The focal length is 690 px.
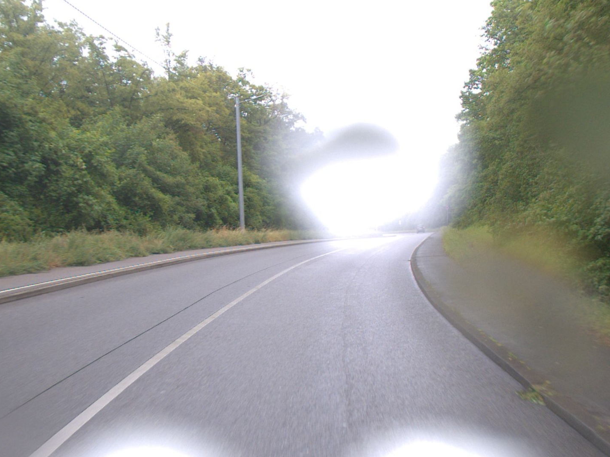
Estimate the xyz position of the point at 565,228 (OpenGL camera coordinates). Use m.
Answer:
(4.51, -0.01, -12.07)

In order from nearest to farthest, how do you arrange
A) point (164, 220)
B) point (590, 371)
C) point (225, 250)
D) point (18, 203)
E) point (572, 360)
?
point (590, 371), point (572, 360), point (18, 203), point (225, 250), point (164, 220)

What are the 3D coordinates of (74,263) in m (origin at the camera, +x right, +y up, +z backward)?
(-7.08, -1.02, -21.03)

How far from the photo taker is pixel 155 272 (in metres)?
18.8

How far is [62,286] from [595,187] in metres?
10.5

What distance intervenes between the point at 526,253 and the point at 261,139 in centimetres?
5809

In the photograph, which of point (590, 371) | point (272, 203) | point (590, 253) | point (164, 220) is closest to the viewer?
point (590, 371)

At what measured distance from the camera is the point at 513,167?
28.7m

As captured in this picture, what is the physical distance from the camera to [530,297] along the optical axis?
12.0m

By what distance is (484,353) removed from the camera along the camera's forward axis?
319 inches

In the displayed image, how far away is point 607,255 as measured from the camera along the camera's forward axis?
39.9 feet

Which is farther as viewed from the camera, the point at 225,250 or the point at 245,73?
the point at 245,73

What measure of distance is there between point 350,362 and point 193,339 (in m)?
2.23

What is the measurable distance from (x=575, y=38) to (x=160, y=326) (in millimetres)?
6378

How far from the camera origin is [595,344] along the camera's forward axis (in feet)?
25.6

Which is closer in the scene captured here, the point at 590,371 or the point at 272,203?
the point at 590,371

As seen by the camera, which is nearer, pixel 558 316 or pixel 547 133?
pixel 558 316

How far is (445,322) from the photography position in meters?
10.5

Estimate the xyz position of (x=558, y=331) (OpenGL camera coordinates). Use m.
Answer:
(3.14, -1.22, -8.63)

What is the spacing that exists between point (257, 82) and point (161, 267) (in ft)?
199

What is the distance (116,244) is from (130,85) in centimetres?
2181

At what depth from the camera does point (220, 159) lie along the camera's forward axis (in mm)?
54439

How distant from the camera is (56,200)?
2675 cm
